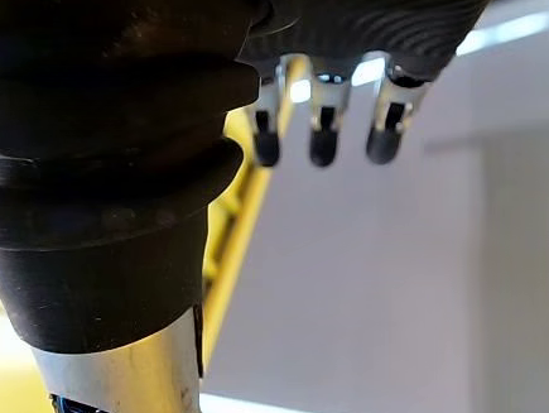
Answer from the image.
deeper object, the spot at (61, 233) vs the spot at (173, 398): The spot at (173, 398)
camera-to-spot at (403, 49) distance: 9.8 cm
the spot at (216, 70) range from camera: 6.3 cm
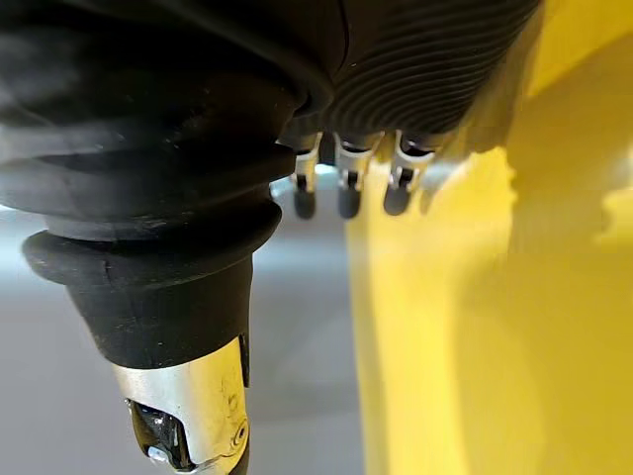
deeper object, the spot at (118, 299) vs the spot at (570, 451): The spot at (570, 451)
camera-to-spot at (550, 54) distance: 11.4 cm
the spot at (587, 313) range from camera: 9.4 cm
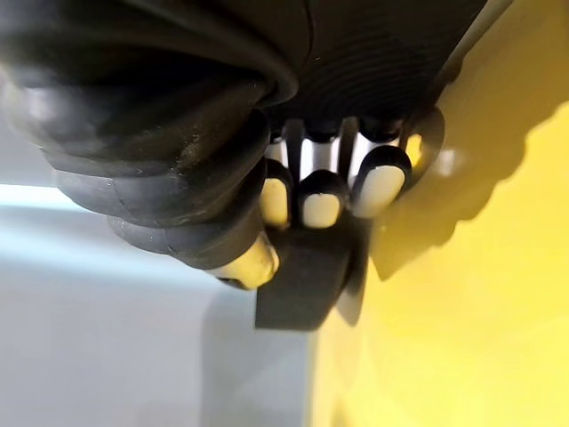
deeper object, the spot at (315, 65) vs the spot at (399, 296): The spot at (399, 296)
camera-to-spot at (495, 40) distance: 8.3 cm
the spot at (347, 242) range from camera: 13.8 cm
